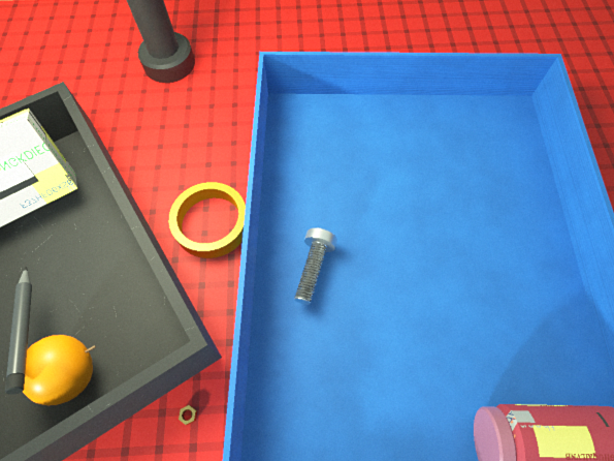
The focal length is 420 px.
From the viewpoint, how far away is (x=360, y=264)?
51.2cm

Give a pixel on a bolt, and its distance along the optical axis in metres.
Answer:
(314, 262), 0.482 metres

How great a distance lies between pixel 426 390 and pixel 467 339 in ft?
0.245

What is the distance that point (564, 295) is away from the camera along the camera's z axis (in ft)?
1.621

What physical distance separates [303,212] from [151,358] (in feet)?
0.810

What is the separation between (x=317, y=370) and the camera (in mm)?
459

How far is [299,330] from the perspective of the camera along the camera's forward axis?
1.567 ft

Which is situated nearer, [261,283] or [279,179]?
[261,283]

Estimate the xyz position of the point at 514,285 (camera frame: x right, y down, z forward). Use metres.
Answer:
(0.245, 0.065, 0.499)

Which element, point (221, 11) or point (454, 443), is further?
point (221, 11)

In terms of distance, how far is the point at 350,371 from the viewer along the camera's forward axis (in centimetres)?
45.8

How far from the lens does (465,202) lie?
1.798 feet

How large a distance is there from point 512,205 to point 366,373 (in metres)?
0.288

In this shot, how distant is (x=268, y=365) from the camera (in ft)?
1.513

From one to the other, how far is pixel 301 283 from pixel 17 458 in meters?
0.301

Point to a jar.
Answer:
[554, 442]

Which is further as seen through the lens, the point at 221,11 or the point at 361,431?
the point at 221,11

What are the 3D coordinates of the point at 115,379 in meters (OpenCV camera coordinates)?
(-0.208, 0.161, 0.455)

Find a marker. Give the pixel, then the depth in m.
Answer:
(19, 336), 0.404 m

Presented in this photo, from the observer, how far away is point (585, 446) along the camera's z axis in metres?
0.365
